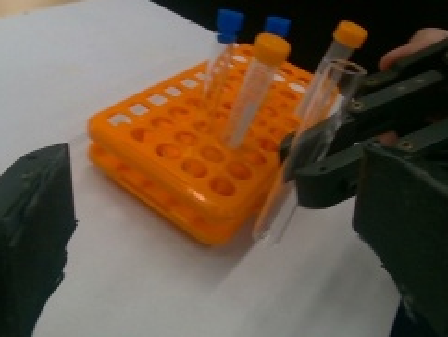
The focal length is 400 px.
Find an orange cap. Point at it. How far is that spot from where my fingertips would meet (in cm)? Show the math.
Where the fingertips would meet: at (209, 170), depth: about 11.2 cm
Orange cap: at (271, 47), depth: about 23.5 cm
Forward = object depth - fingertip depth = 23.5 - 11.2 = 12.3 cm
Right of the fingertips: about 4.7 cm
Down from the fingertips: about -7.0 cm
Distance = sqrt(forward^2 + right^2 + down^2) = sqrt(12.3^2 + 4.7^2 + (-7.0)^2) = 14.9 cm
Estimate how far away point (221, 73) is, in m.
0.282
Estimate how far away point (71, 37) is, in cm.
47.7
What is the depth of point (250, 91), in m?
0.257
